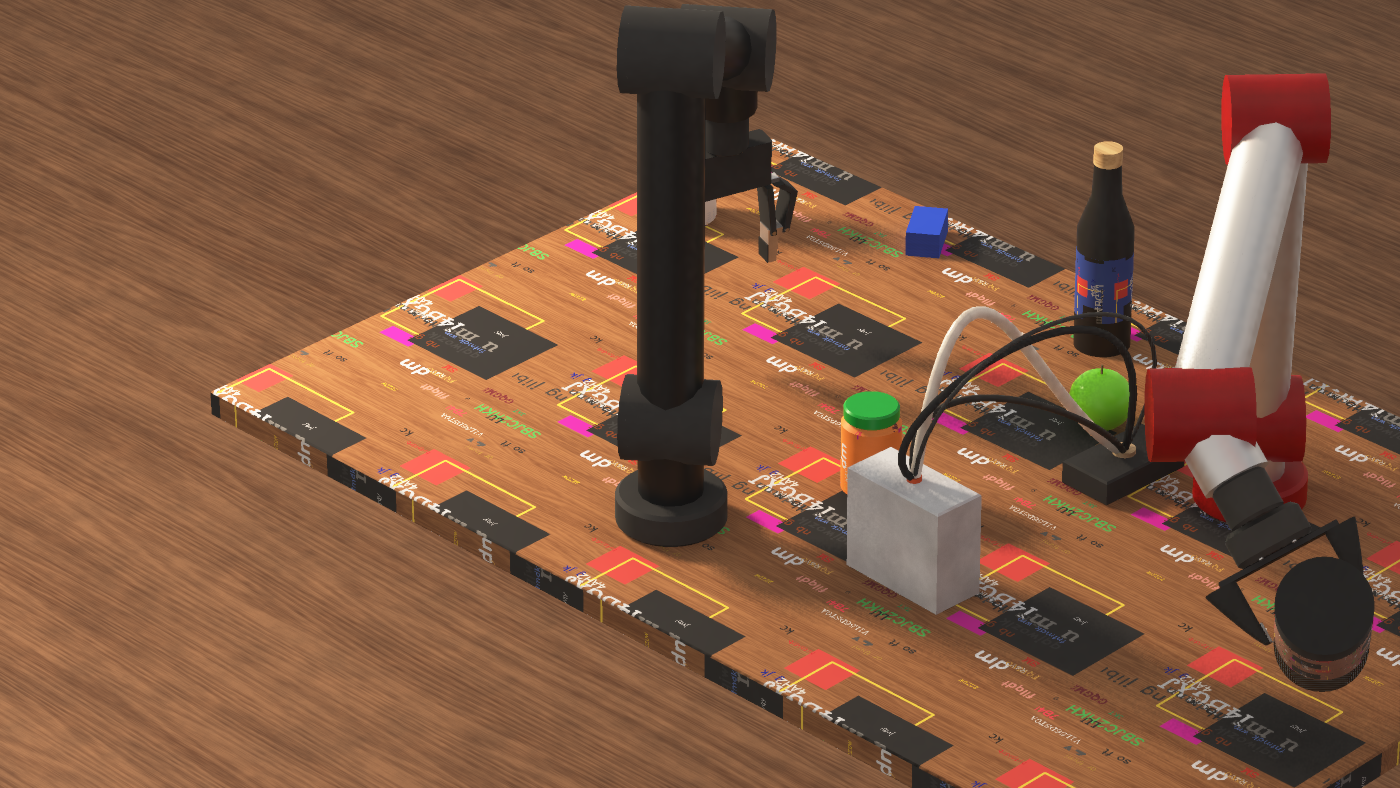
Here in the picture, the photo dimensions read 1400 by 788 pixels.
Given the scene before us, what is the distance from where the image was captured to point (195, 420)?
7238mm

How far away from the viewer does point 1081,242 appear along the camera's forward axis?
5669mm

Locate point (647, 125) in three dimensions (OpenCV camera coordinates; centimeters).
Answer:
(-5.0, -25.7, 522.4)

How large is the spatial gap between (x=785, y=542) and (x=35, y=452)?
201.0 centimetres

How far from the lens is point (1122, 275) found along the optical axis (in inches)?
223.53

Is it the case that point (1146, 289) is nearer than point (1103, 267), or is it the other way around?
point (1103, 267)

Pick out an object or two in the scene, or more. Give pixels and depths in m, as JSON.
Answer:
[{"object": "bottle", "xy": [1104, 256], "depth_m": 5.661}]

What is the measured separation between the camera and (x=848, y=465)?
5451 mm

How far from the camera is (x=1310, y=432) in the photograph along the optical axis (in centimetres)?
558.2

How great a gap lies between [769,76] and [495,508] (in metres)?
0.524

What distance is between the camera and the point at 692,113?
17.112ft

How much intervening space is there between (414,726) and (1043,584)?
1452mm

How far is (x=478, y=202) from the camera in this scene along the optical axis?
25.494 feet

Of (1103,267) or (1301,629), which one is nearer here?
(1301,629)

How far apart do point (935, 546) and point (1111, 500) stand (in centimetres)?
28.7

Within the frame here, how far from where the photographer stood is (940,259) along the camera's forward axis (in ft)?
19.389

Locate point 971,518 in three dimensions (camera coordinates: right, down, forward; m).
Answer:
(0.262, 0.120, 5.261)

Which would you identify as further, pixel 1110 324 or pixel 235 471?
pixel 235 471
